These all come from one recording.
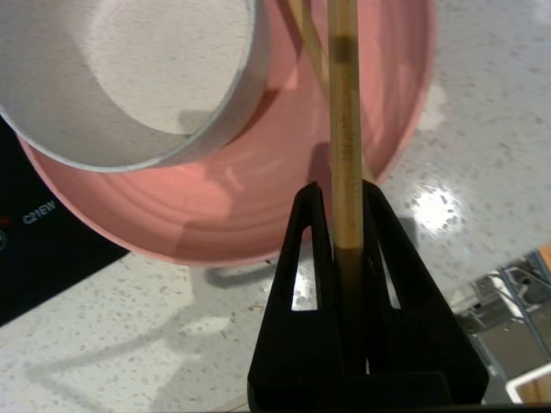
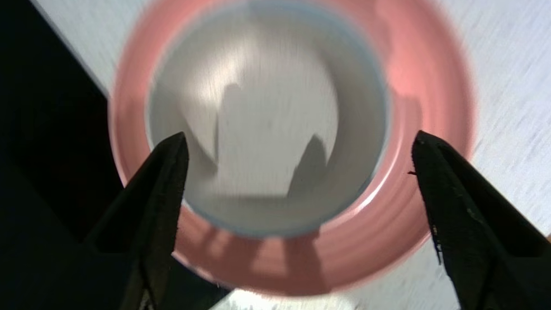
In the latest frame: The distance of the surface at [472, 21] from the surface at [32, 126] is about 28 cm.
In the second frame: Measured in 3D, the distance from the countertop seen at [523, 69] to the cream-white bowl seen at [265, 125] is 16 cm.
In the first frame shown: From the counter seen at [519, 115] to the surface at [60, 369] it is 29 cm.
